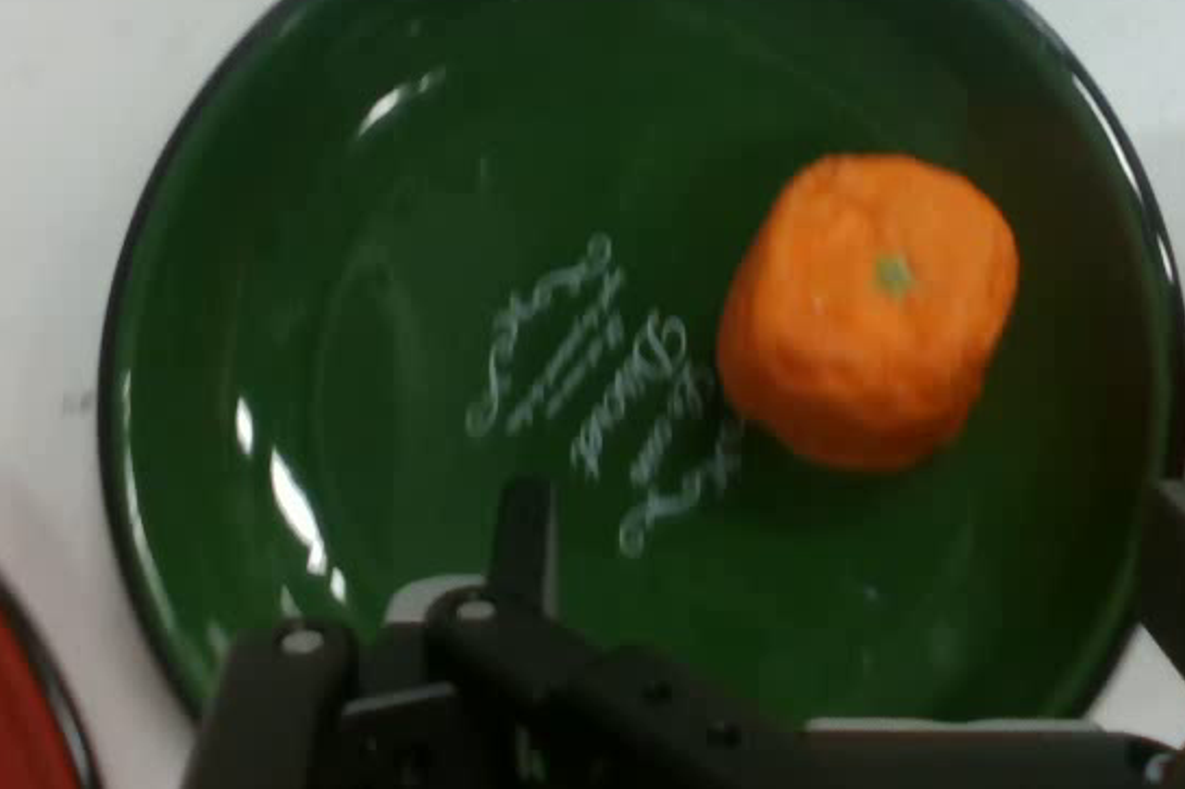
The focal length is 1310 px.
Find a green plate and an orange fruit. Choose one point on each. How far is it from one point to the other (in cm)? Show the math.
Green plate: at (359, 194), depth ≈ 31.1 cm
Orange fruit: at (872, 311), depth ≈ 24.6 cm
Difference in the image plane ≈ 11.2 cm
Depth difference = 31.1 - 24.6 = 6.5 cm
Total distance = √(difference in the image plane² + depth difference²) = √(11.2² + 6.5²) = 12.9 cm
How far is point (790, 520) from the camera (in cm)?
28.6
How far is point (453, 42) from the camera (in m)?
0.313
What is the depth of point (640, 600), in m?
0.286
